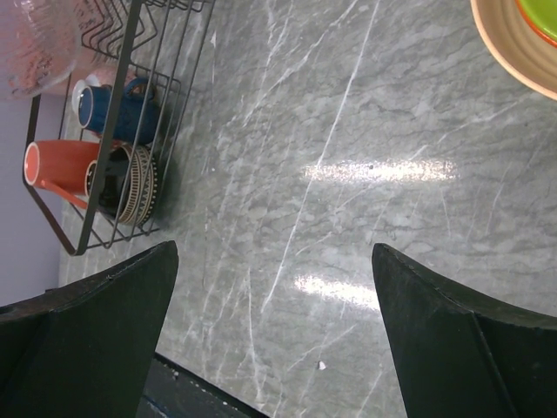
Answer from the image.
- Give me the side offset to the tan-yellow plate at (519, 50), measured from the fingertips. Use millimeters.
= 144 right
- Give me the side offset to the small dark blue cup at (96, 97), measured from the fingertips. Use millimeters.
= 214 left
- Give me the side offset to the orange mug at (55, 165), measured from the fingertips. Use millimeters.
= 301 left
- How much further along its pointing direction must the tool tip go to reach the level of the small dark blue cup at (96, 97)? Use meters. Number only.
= 0.263
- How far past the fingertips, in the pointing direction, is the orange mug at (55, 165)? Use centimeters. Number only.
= 24.6
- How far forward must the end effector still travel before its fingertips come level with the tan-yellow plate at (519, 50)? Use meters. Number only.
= 0.121
